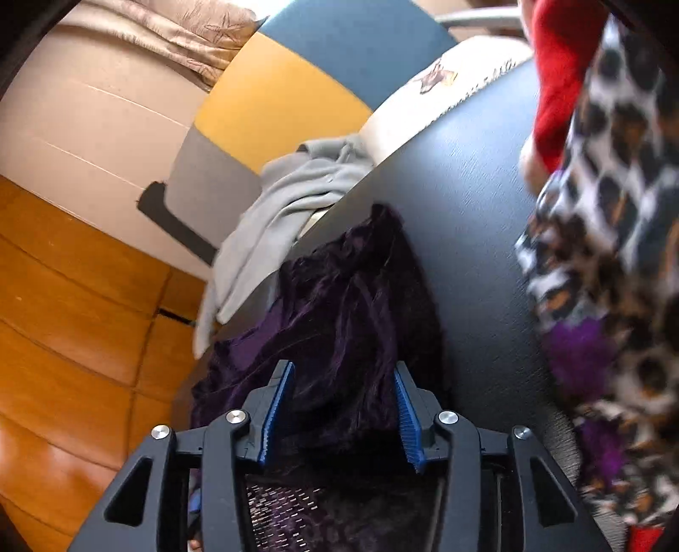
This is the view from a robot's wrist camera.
how far between the spot at column 206, row 354 and the table at column 466, row 192
Round it. -> around 23 inches
Let me check the distance from the spot at column 315, row 192 to the white pillow at column 424, row 97. Round it. -> around 13 inches
Tell me the distance from the camera to the white pillow at column 424, row 97. Round it. -> around 15 inches
Need depth of the spot at column 210, row 311 from the camera. Round it. -> around 31 inches
Where along the depth axis is the grey garment at column 288, row 192, counting from the camera? Round it. -> around 24 inches
